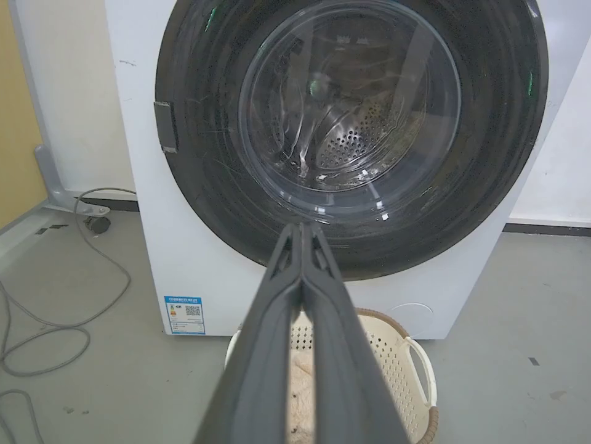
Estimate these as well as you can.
**What's the distance to the point at (60, 289) from the camera position?**
Looks like 77.3 cm.

**Compute the depth of the point at (554, 237) in camera coordinates.**
Roughly 113.4 cm from the viewpoint.

**Relative to the point at (317, 56), how far back does the point at (443, 393) sit?**
The point at (443, 393) is 18.8 cm farther back.

**is the point at (559, 141) nearer to camera compared to the point at (254, 179)
Reply YES or NO.**
NO.

**Find the depth of the point at (133, 92).**
38.8 cm or so.

